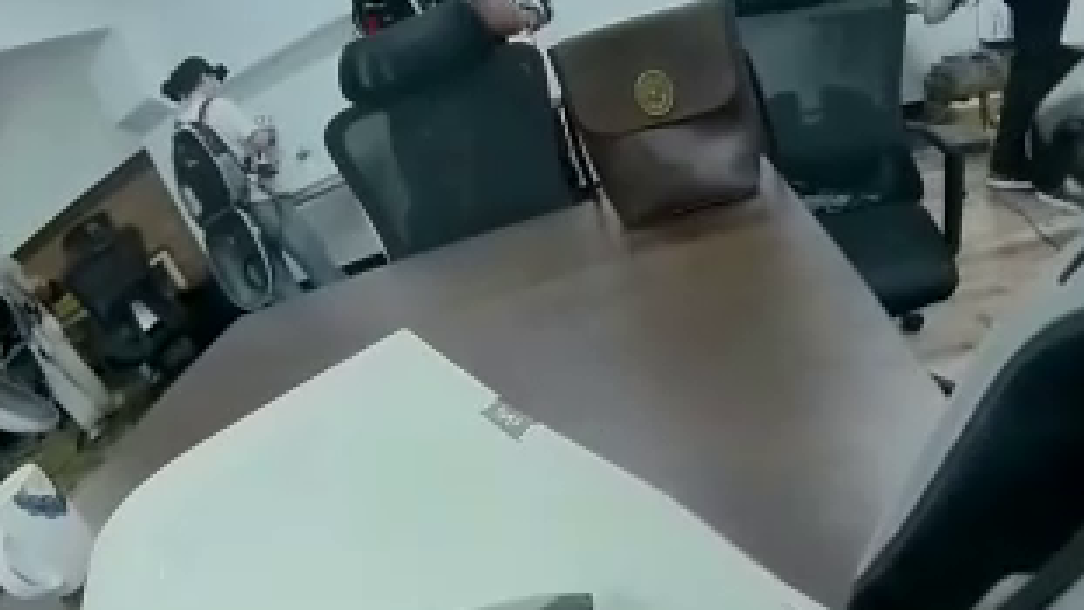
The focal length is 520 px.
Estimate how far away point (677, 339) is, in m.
0.33
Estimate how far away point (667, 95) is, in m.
0.45
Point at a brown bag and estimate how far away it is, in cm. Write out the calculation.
Location: (663, 106)
Edge pixels: (638, 18), (691, 205)
Size in pixels = √((691 − 638)² + (205 − 18)²) = 194 px
True size ≈ 18.0 cm
Distance from the camera = focal length × true size / size in pixels = 520 × 18.0 / 194 = 48.2 cm
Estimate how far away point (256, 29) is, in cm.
232.2
